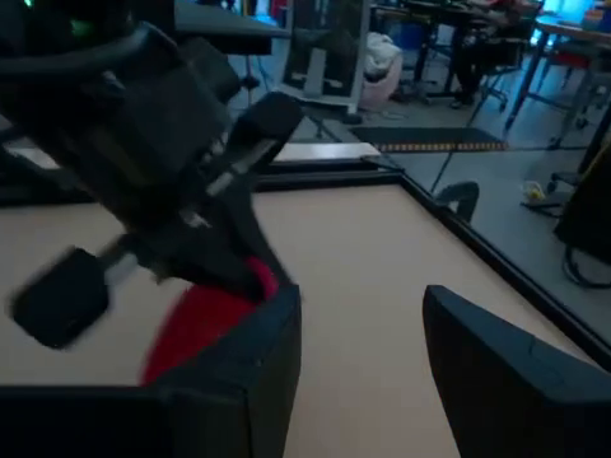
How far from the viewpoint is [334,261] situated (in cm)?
48.4

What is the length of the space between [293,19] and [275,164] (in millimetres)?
1975

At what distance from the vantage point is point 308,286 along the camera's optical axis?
43.9 centimetres

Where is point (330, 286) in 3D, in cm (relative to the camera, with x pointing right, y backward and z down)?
(2.7, -44.3, 6.2)

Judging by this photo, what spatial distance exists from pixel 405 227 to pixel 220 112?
16.40 inches

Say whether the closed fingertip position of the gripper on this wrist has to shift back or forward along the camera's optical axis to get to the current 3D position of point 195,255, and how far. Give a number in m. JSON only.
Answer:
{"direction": "forward", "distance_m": 0.104}

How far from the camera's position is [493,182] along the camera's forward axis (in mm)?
2800

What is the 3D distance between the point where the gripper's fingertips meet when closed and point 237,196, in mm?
135

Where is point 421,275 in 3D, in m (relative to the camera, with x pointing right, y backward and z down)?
(0.137, -0.480, 0.055)

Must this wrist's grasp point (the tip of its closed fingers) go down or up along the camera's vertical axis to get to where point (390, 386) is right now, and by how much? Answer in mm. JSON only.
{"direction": "down", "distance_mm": 113}

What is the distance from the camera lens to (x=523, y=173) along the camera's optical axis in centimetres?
302.3

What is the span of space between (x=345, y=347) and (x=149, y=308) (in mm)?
184

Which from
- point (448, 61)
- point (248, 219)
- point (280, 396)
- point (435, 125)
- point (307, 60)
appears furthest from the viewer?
point (448, 61)

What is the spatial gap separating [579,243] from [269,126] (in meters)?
2.416

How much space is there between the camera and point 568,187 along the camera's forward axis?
9.324 ft

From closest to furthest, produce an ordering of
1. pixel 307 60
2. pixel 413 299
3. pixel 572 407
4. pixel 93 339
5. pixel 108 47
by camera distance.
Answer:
pixel 572 407, pixel 108 47, pixel 93 339, pixel 413 299, pixel 307 60

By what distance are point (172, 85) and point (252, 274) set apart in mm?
103

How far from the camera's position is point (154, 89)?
172 mm

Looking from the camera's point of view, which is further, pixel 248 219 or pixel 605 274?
pixel 605 274

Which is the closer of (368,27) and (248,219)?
(248,219)

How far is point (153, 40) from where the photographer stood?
0.180 m

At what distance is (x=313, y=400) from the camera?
32.6cm

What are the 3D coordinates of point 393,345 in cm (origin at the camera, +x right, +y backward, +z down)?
(8.3, -38.3, 10.9)

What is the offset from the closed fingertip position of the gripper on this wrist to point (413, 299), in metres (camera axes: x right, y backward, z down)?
(0.102, -0.334, 0.058)

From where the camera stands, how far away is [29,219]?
1.555 feet

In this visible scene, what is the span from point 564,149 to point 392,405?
12.826ft

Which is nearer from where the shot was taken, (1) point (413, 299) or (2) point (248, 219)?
(2) point (248, 219)
